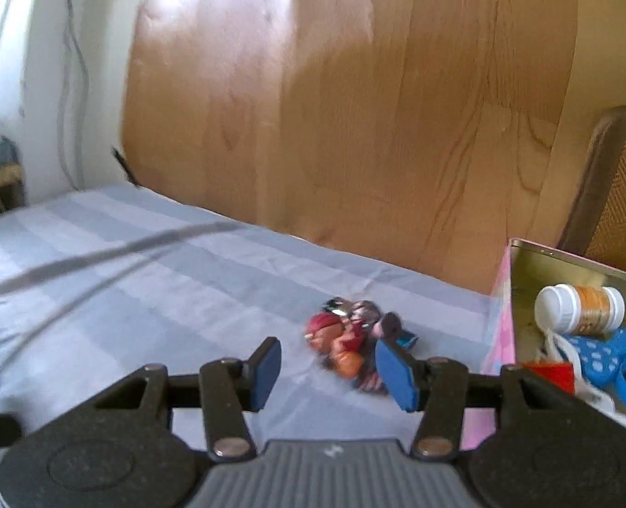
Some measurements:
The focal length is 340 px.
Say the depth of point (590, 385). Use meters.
The camera is 0.174 meters from point (590, 385).
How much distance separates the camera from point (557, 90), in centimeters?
Estimated at 25.8 centimeters.
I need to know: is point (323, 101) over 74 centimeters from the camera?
No.
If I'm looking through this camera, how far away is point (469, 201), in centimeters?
Point (469, 201) sits about 35.0 centimeters away.
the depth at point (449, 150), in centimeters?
That's 34.0 centimeters.
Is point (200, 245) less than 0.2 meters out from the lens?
No.
